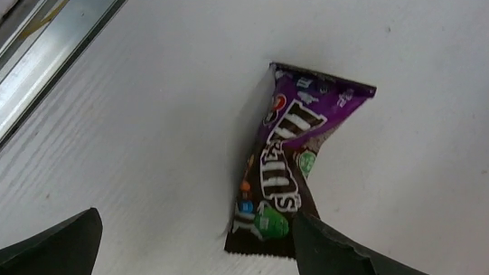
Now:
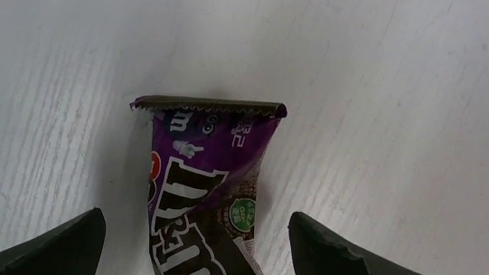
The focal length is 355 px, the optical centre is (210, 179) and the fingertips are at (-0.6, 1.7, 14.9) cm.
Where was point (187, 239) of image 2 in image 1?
[280, 157]
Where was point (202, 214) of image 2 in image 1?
[287, 149]
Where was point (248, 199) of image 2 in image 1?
[312, 153]
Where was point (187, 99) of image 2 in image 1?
[312, 71]
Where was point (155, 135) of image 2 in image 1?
[285, 85]
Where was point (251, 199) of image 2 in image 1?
[314, 154]
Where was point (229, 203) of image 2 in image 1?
[301, 152]
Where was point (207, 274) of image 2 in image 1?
[287, 182]
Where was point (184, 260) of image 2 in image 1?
[276, 168]
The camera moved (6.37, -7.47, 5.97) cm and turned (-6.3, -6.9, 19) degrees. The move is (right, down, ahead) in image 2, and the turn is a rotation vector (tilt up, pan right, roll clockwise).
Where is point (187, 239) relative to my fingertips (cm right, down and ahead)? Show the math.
Match in image 1: (280, 157)
Lens distortion: small
Without the rotation = (280, 157) rotated by (6.3, 6.9, -19) degrees = (308, 87)
Parallax in y = 87 − 239 = -152 px
Pixels from centre = 87 − 179 = -92 px
Depth = (focal length × move down − pixels from centre × move ahead) / parallax = (355 × (-7.47) − (-92) × 5.97) / (-152) = (-2651.85 − (-549.24)) / (-152) = -2102.61 / (-152) = 13.8 cm
Right of the camera = (x − centre x) × depth / focal length = (187 − 210) × 13.8 / 355 = -0.9 cm
Down from the camera = (y − centre y) × depth / focal length = (239 − 179) × 13.8 / 355 = 2.3 cm
Offset = (right, down, depth) − fingertips = (-0.9, 2.3, 13.8) − (-0.6, 1.7, 14.9) = (-0.3, 0.6, -1.1) cm
Between the fingers? yes
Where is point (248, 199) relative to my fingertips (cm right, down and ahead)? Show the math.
Match in image 1: (312, 153)
Lens distortion: small
Without the rotation = (312, 153) rotated by (6.3, 6.9, -19) degrees = (340, 71)
Parallax in y = 71 − 199 = -128 px
Pixels from centre = 71 − 179 = -108 px
Depth = (focal length × move down − pixels from centre × move ahead) / parallax = (355 × (-7.47) − (-108) × 5.97) / (-128) = (-2651.85 − (-644.76)) / (-128) = -2007.09 / (-128) = 15.7 cm
Right of the camera = (x − centre x) × depth / focal length = (248 − 210) × 15.7 / 355 = 1.7 cm
Down from the camera = (y − centre y) × depth / focal length = (199 − 179) × 15.7 / 355 = 0.9 cm
Offset = (right, down, depth) − fingertips = (1.7, 0.9, 15.7) − (-0.6, 1.7, 14.9) = (2.3, -0.8, 0.8) cm
Between the fingers? maybe
